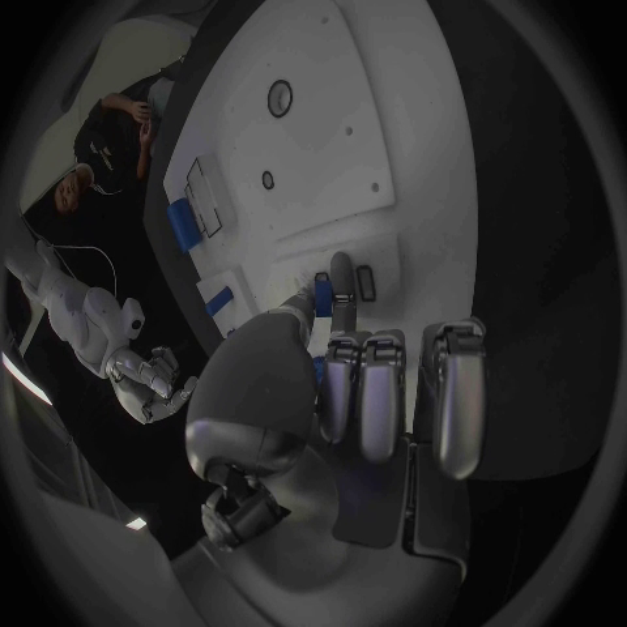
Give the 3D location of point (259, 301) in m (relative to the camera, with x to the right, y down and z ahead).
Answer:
(-0.071, -0.013, 0.211)

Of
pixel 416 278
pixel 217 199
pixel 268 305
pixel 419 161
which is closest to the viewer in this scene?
pixel 419 161

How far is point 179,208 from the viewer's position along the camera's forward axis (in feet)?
0.561

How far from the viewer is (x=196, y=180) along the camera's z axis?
137mm

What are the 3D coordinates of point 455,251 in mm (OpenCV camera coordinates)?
(83, -30, 84)

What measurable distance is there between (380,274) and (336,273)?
30 mm

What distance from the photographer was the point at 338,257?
0.380 feet

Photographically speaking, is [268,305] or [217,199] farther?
[268,305]

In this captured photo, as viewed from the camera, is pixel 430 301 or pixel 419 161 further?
pixel 430 301

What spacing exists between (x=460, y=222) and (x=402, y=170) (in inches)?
1.60

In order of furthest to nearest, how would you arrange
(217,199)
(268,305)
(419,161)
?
1. (268,305)
2. (217,199)
3. (419,161)

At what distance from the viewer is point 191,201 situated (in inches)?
6.56

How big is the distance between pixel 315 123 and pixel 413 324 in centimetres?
12.9

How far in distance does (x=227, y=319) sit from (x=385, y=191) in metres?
0.255

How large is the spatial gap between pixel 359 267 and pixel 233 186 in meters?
0.135

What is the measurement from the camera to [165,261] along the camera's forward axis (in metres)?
0.374

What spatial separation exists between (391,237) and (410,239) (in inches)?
0.52

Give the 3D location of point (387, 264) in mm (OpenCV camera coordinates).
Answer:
(44, -25, 105)

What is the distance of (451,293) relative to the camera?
0.317ft

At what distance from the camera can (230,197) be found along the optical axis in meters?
0.150

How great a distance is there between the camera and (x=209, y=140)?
0.412 feet

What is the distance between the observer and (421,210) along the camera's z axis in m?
0.085

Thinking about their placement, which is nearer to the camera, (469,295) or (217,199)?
(469,295)
